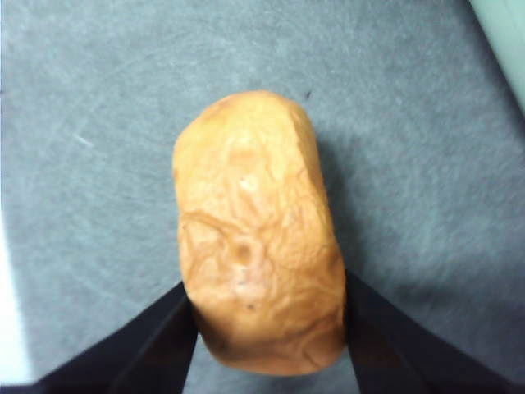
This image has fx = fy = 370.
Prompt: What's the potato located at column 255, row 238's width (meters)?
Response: Best guess: 0.042 m.

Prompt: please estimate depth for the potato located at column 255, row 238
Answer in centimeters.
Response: Its depth is about 9.3 cm.

